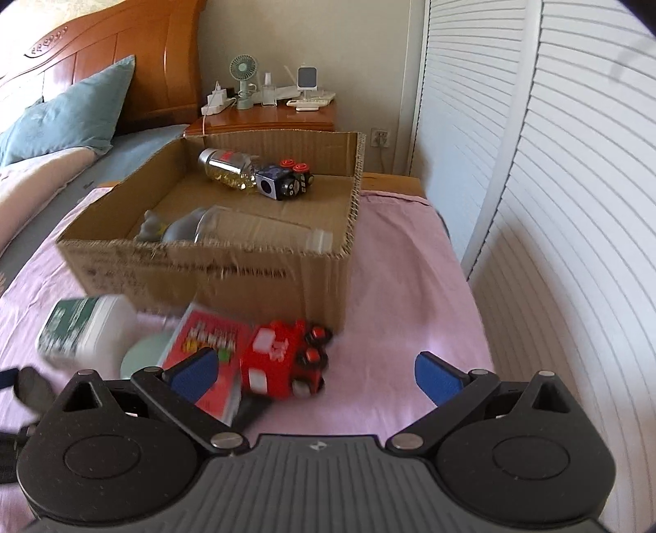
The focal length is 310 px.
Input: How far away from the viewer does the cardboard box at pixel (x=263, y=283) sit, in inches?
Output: 7.3 in
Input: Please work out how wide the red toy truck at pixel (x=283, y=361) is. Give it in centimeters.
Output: 4.9 cm
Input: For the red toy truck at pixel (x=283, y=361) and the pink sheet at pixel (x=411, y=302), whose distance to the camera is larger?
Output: the pink sheet
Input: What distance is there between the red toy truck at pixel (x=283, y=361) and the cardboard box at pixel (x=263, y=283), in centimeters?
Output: 4.9 cm
